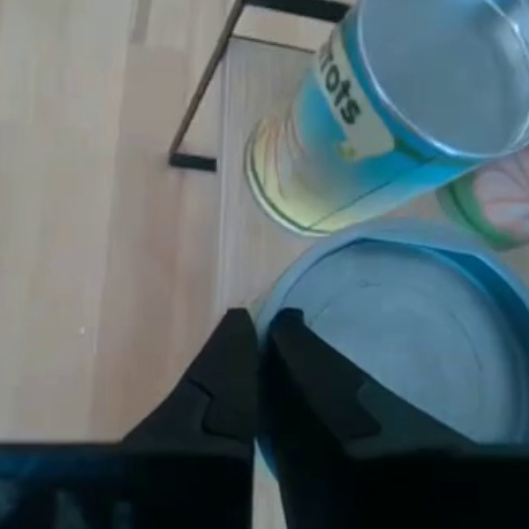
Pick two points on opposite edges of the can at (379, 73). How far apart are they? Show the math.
Actual size ≈ 6.2 cm
Opposite edges: (350, 10), (433, 188)
Size in pixels = √((433 - 350)² + (188 - 10)²) = 196 px
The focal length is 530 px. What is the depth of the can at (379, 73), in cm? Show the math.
Distance = focal length × actual size / size in pixels = 530 × 6.2 / 196 = 16.8 cm
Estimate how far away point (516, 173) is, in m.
0.217
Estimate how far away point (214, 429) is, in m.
0.061
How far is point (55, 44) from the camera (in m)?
0.390
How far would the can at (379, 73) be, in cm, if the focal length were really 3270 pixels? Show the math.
Distance = focal length × actual size / size in pixels = 3270 × 6.2 / 196 = 103.4 cm
